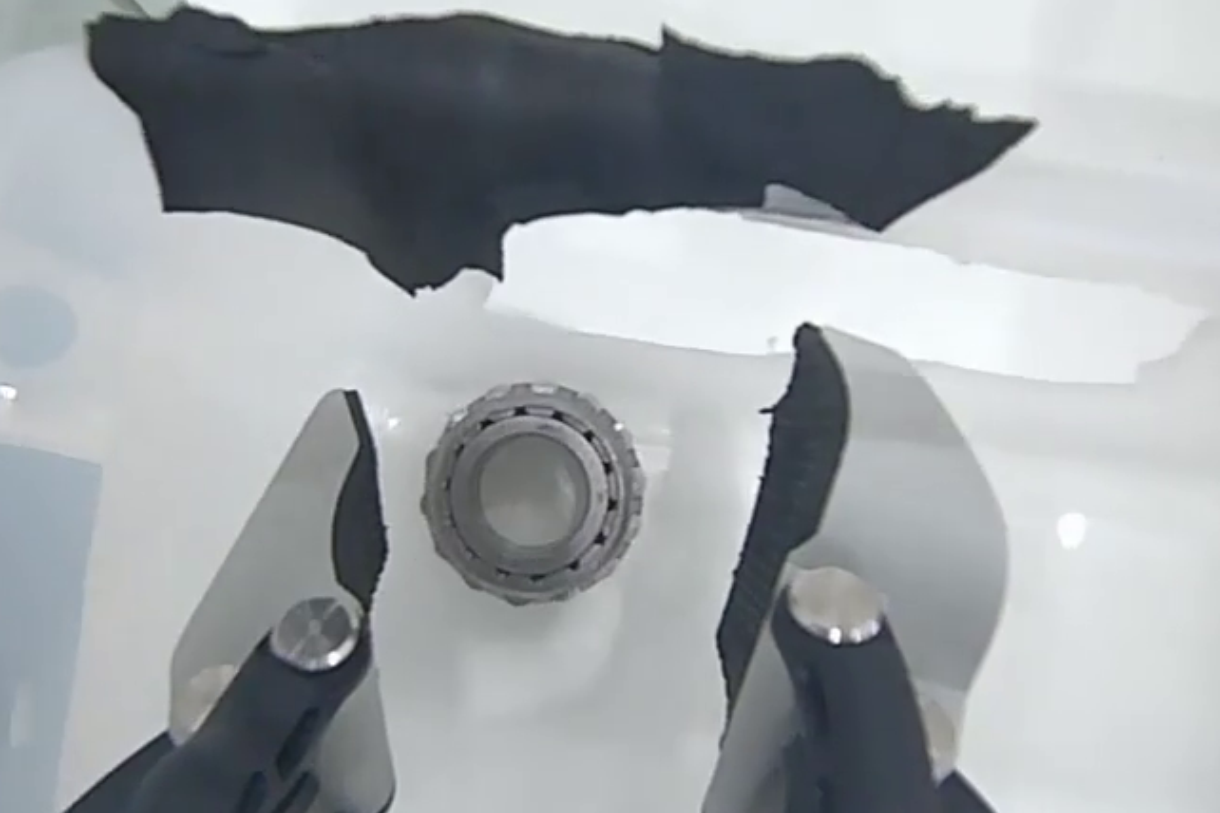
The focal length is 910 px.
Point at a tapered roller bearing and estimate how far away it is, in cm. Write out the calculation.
Pixel: (533, 511)
Edge pixels: (422, 494), (643, 494)
Apparent size = 643 - 422 = 221 px
Physical size: about 3.6 cm
Distance = focal length * physical size / apparent size = 910 * 3.6 / 221 = 14.8 cm
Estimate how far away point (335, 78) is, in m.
0.066
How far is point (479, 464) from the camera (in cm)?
14.9
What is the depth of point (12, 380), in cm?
8.0
